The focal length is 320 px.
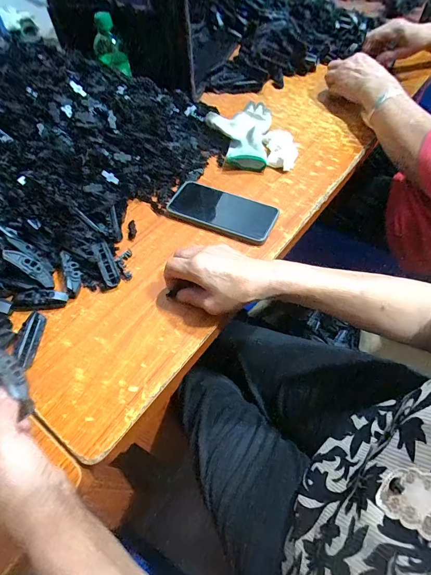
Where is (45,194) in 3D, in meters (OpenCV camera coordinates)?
(-0.238, -0.130, 0.452)

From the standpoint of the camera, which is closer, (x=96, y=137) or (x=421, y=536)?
(x=421, y=536)

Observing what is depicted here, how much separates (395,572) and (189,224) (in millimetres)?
432

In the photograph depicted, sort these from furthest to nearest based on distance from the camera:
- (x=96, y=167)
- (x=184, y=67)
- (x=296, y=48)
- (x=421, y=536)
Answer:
1. (x=296, y=48)
2. (x=184, y=67)
3. (x=96, y=167)
4. (x=421, y=536)

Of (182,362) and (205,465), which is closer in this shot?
(182,362)

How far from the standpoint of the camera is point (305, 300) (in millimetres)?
364

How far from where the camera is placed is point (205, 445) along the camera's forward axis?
1.508ft

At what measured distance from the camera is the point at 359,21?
846 mm

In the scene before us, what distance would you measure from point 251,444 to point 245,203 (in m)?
0.354

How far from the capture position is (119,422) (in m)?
0.338

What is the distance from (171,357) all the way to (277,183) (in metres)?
0.350

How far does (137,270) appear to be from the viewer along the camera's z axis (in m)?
0.451

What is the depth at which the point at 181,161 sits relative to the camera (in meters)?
0.563

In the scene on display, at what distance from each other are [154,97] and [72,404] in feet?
1.761

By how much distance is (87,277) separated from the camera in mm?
441

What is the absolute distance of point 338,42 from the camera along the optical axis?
821 mm

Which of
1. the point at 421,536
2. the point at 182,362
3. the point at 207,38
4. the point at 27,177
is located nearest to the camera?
the point at 421,536

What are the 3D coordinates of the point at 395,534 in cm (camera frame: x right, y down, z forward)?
(11.7, 16.1, 21.1)

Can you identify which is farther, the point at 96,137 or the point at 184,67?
the point at 184,67

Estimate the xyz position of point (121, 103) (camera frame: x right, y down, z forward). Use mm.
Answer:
(-156, -303, 534)

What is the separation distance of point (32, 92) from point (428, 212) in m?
0.786

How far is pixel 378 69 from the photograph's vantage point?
59.7 centimetres

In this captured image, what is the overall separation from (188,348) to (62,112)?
15.63 inches
